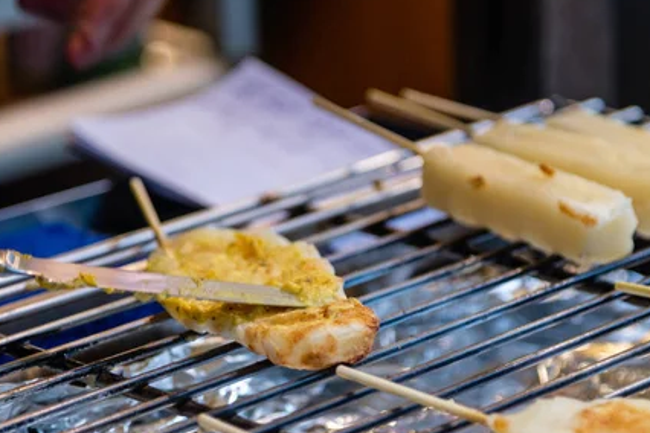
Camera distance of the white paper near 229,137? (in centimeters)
Approximately 108.7 cm.
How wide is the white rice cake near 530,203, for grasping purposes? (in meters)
Approximately 0.035 m.
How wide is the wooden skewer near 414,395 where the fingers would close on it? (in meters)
Approximately 0.004 m.
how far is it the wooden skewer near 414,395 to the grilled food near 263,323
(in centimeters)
Approximately 8.7 cm.
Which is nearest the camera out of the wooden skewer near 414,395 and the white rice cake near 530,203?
The wooden skewer.
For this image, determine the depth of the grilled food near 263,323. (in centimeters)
Approximately 73.7 cm.
